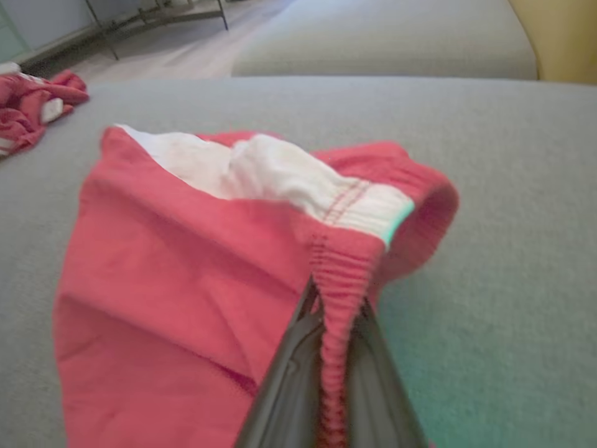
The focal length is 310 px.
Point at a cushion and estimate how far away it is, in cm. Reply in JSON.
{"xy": [399, 38], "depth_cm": 51.0}
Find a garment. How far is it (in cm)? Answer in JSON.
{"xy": [211, 224], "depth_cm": 14.0}
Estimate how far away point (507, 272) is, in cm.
16.0
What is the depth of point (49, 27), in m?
1.736
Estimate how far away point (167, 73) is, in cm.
157.5
